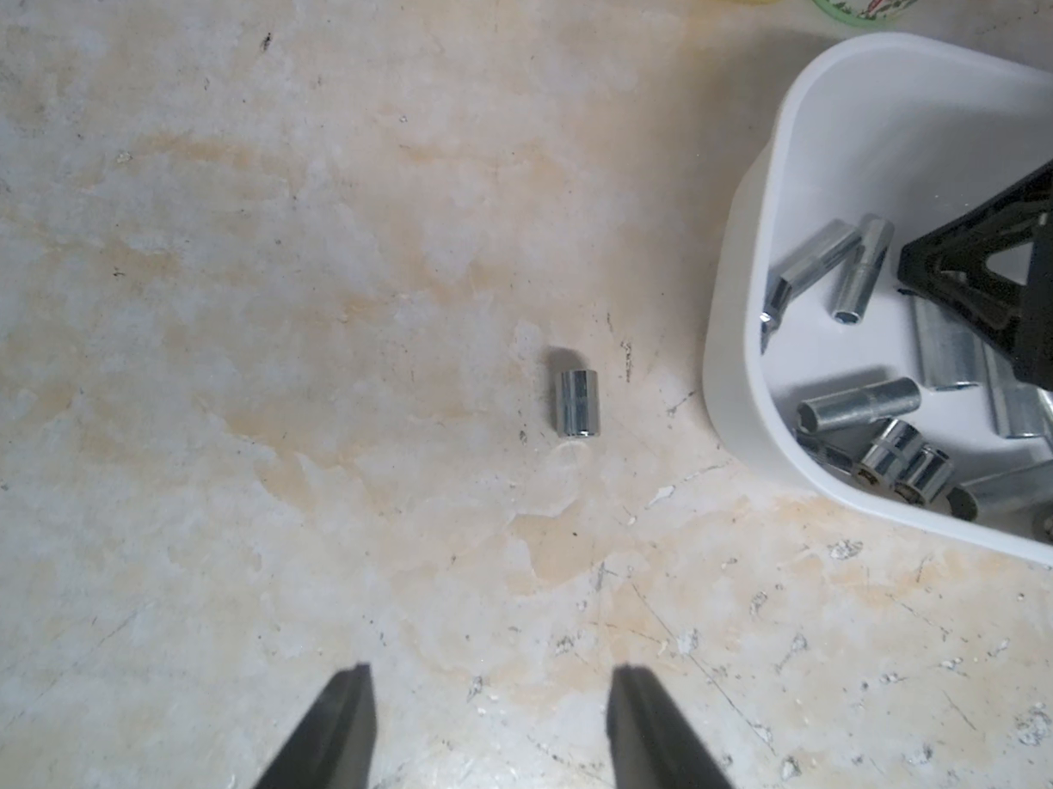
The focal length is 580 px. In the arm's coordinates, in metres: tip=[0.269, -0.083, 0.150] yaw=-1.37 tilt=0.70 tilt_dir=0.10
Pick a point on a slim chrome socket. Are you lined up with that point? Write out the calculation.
Slim chrome socket: pixel (864, 269)
Where the gripper would land if it went straight down: (477, 588)
Gap right in the picture ≈ 0.169 m
Gap up in the picture ≈ 0.124 m
Picture right, in the arm's axes = (cos(yaw), sin(yaw)) = (cos(-1.37), sin(-1.37)) = (0.199, -0.980)
Picture up, in the arm's axes = (-sin(yaw), cos(yaw)) = (0.980, 0.199)
Move = gap right * picture right + gap up * picture up = 0.169 * (0.199, -0.980) + 0.124 * (0.980, 0.199) = (0.155, -0.141) m
Goal = tip + move = (0.269, -0.083) + (0.155, -0.141) = (0.424, -0.224) m
Distance to move = sqrt(0.155^2 + (-0.141)^2) = 0.210 m
Lined up (within 0.02 m)? 0.210 >= 0.02, so no
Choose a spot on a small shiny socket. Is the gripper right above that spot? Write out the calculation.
Small shiny socket: pixel (576, 383)
Where the gripper would land if it went straight down: (477, 588)
Gap right in the picture ≈ 0.039 m
Gap up in the picture ≈ 0.075 m
Picture right, in the arm's axes = (cos(yaw), sin(yaw)) = (cos(-1.37), sin(-1.37)) = (0.199, -0.980)
Picture up, in the arm's axes = (-sin(yaw), cos(yaw)) = (0.980, 0.199)
Move = gap right * picture right + gap up * picture up = 0.039 * (0.199, -0.980) + 0.075 * (0.980, 0.199) = (0.081, -0.023) m
Goal = tip + move = (0.269, -0.083) + (0.081, -0.023) = (0.350, -0.106) m
Distance to move = sqrt(0.081^2 + (-0.023)^2) = 0.084 m
Lined up (within 0.02 m)? 0.084 >= 0.02, so no
